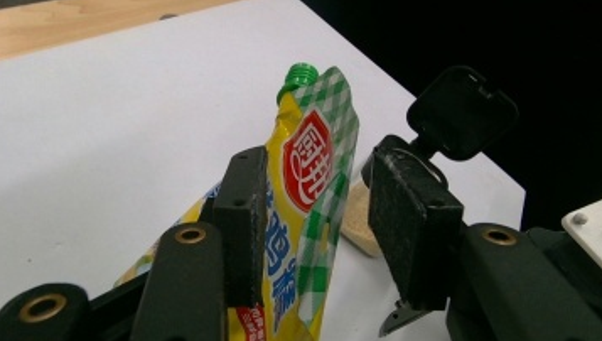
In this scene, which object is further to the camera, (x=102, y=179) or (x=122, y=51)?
(x=122, y=51)

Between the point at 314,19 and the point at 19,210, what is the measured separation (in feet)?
1.631

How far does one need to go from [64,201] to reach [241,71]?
24.7 cm

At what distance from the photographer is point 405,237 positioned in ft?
0.282

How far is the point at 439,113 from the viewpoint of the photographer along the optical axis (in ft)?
1.097

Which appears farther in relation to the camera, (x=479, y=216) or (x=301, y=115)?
(x=479, y=216)

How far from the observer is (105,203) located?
0.863 ft

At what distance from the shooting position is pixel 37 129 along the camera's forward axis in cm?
27.1

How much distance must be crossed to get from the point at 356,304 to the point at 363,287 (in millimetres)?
19

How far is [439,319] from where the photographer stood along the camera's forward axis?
351 mm

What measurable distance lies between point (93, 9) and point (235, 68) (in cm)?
17.4

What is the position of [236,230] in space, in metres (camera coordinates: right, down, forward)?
(-0.014, 0.013, 0.079)

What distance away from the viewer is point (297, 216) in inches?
5.35

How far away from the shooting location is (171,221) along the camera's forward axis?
280 mm

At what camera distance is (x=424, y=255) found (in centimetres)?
8.1

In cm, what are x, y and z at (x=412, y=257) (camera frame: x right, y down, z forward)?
(2.5, 1.9, 8.2)

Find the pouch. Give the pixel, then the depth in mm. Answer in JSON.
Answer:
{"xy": [307, 179], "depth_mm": 139}

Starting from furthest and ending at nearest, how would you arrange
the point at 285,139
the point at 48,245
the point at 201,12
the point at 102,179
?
the point at 201,12
the point at 102,179
the point at 48,245
the point at 285,139
